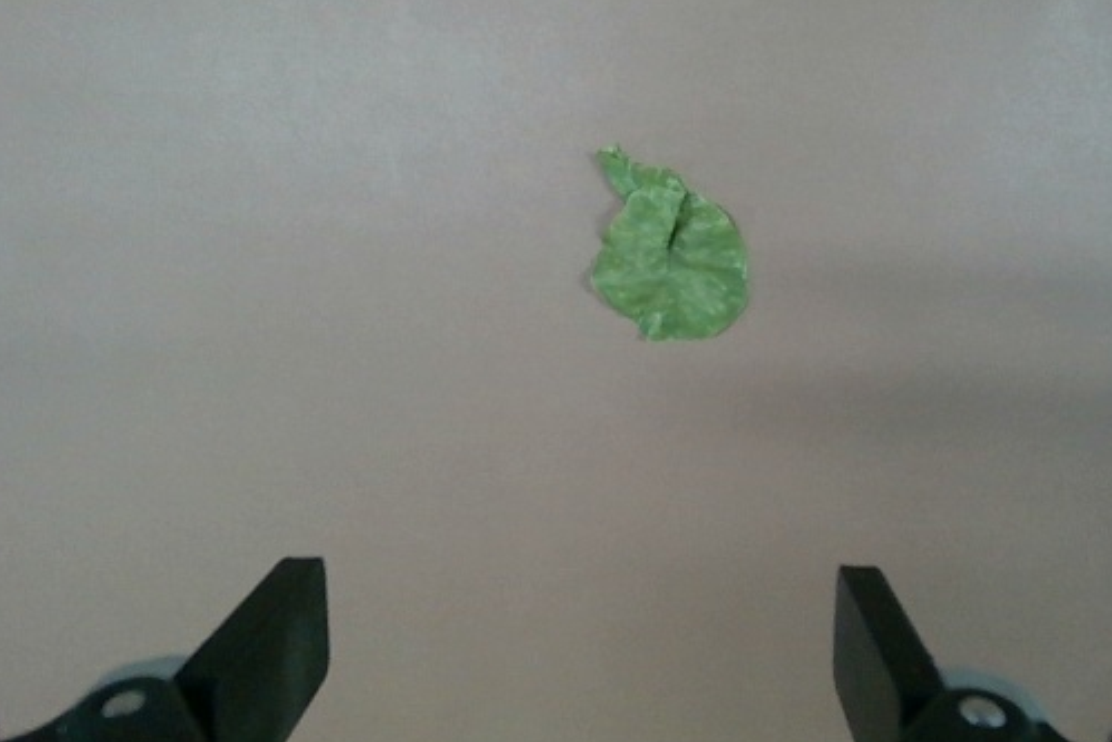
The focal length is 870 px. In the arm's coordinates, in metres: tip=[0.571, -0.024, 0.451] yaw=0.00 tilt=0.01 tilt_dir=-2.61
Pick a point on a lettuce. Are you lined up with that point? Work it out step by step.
Lettuce: at (669, 250)
Spot straight below the gripper: (631, 309)
Error right in the picture: about 0.028 m
Error up in the picture: about 0.042 m
Picture right, in the arm's axes = (cos(yaw), sin(yaw)) = (cos(0.00), sin(0.00)) = (1.000, 0.000)
Picture up, in the arm's axes = (-sin(yaw), cos(yaw)) = (0.000, 1.000)
Move = error right * picture right + error up * picture up = 0.028 * (1.000, 0.000) + 0.042 * (0.000, 1.000) = (0.028, 0.042) m
New position = tip + move = (0.571, -0.024) + (0.028, 0.042) = (0.599, 0.018) m
Length of the move = sqrt(0.028^2 + 0.042^2) = 0.050 m
Lined up (within 0.02 m)? 0.050 >= 0.02, so no
